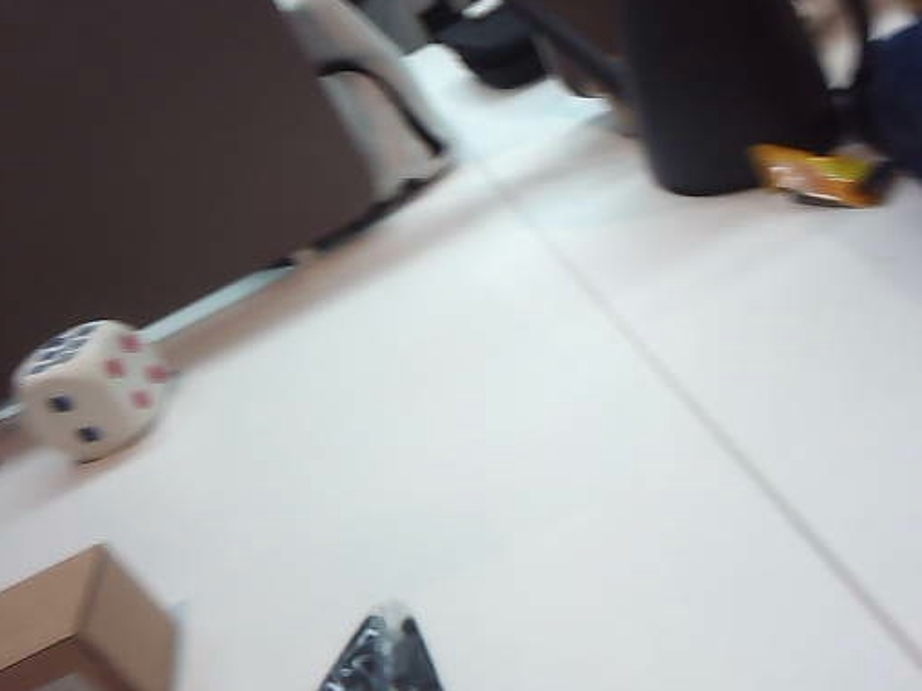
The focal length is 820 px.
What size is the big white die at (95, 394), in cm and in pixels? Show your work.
True size ≈ 10.8 cm
Endpoints: (49, 340), (132, 437)
Apparent size = √((132 - 49)² + (437 - 340)²) = 128 px
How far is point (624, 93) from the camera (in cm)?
68.0
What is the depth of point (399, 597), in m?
0.399
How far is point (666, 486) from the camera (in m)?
0.388
